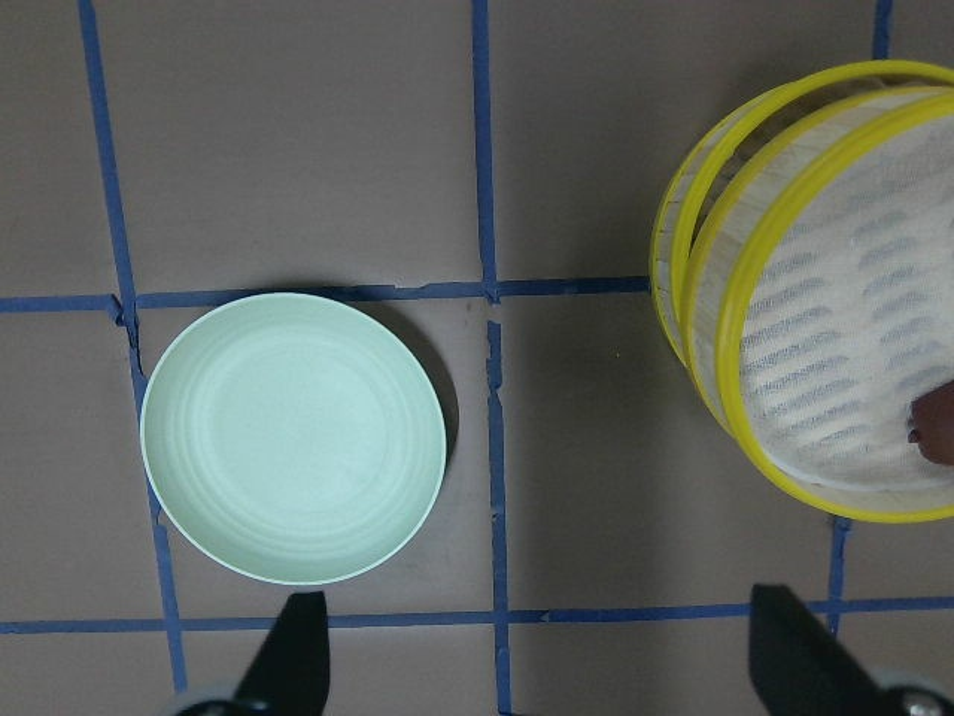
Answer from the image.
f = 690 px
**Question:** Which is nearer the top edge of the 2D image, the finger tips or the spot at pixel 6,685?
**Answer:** The finger tips

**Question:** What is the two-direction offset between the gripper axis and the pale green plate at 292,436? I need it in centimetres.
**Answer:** Left: 14.4 cm and down: 3.0 cm

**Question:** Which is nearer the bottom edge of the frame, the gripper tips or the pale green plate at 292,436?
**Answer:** The gripper tips

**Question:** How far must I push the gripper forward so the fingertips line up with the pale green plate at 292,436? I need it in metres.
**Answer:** 0.312 m

